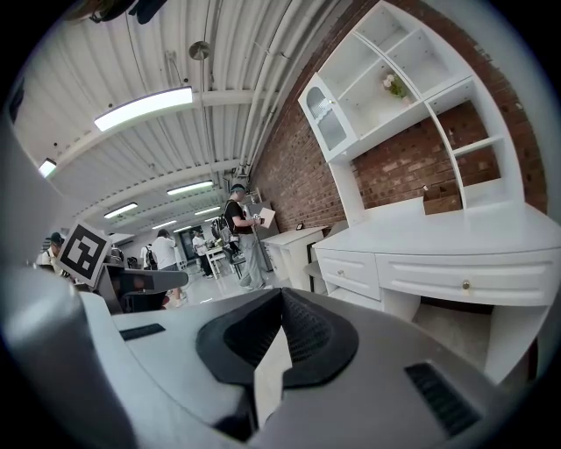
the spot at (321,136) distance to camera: 866 millimetres.
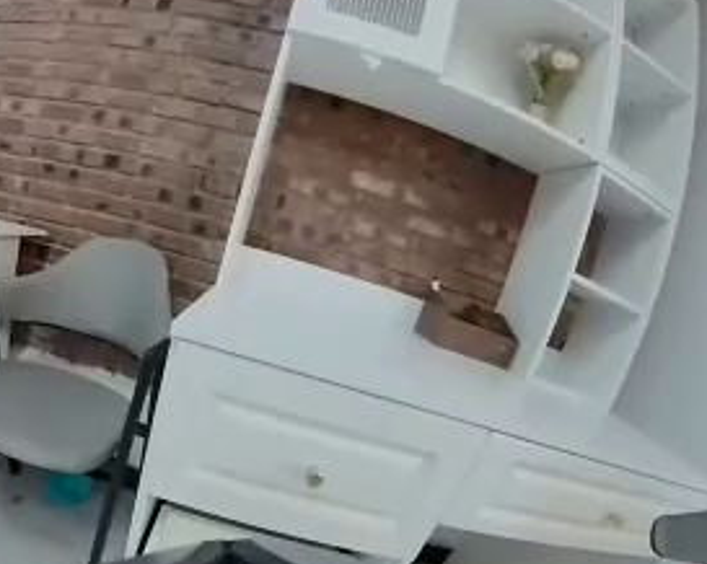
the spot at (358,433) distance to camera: 437 millimetres.
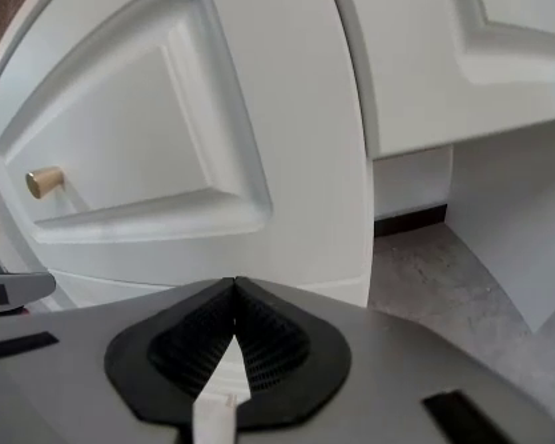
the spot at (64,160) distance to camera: 84 millimetres.
